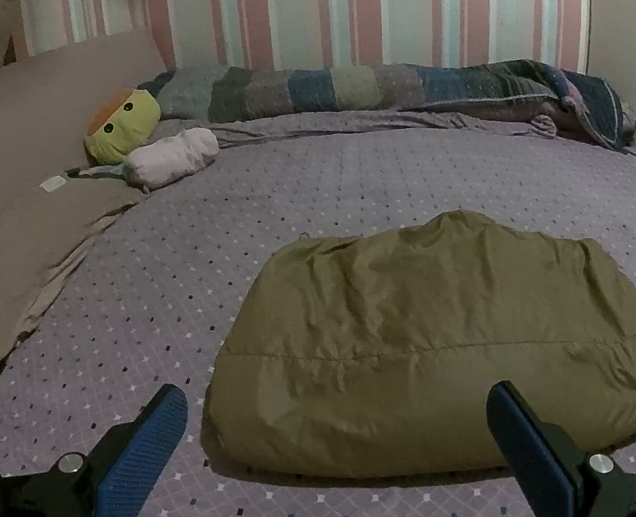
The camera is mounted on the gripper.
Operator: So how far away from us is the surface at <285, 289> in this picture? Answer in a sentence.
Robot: The distance between the lens and the surface at <285, 289> is 0.438 metres.
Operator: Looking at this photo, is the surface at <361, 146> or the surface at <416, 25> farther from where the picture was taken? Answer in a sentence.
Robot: Given the surface at <361, 146> and the surface at <416, 25>, the farther one from the lens is the surface at <416, 25>.
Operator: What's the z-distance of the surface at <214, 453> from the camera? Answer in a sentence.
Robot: The surface at <214, 453> is at a depth of 0.369 metres.
